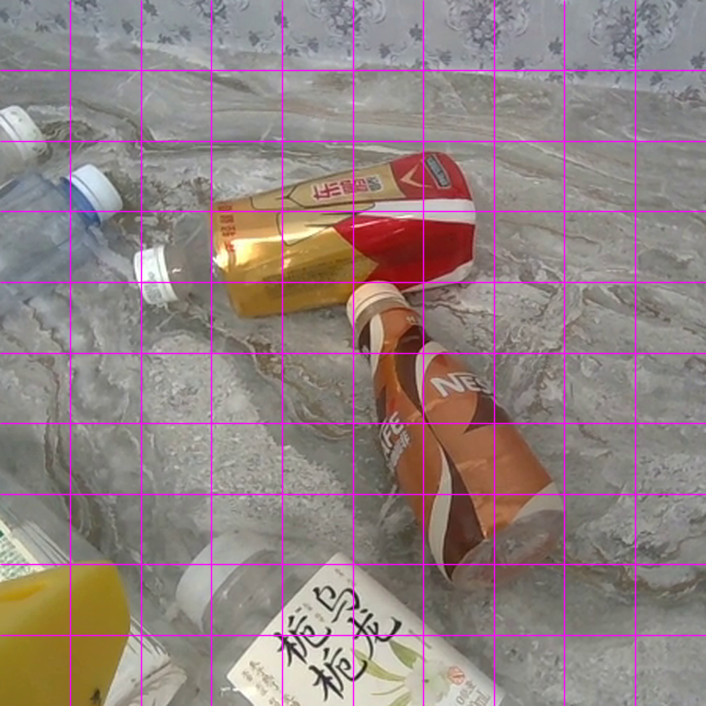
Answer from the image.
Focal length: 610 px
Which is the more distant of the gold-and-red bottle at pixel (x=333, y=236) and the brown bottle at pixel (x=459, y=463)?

The gold-and-red bottle sits farther back.

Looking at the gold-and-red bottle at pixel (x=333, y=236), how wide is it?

Probably around 6.7 cm.

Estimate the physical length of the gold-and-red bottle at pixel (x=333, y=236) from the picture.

Looks like 18.1 cm.

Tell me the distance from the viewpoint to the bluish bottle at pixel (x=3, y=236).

About 33.9 cm from the camera.

